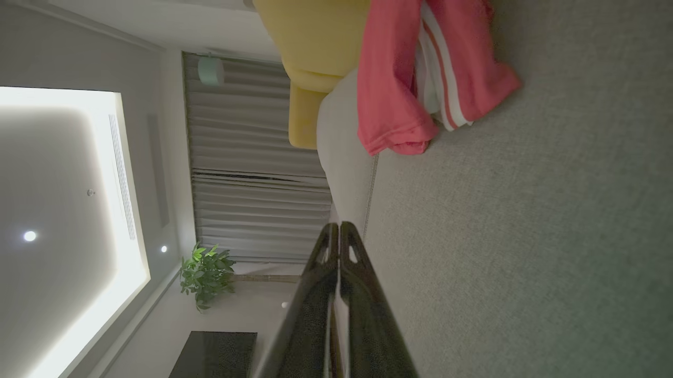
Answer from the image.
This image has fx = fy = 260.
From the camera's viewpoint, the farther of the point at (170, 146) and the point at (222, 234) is the point at (222, 234).
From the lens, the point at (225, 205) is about 384 cm away.
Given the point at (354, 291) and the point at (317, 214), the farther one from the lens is the point at (317, 214).
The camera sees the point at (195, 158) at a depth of 357 cm.
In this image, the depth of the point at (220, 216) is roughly 389 cm.
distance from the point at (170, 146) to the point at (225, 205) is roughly 106 cm
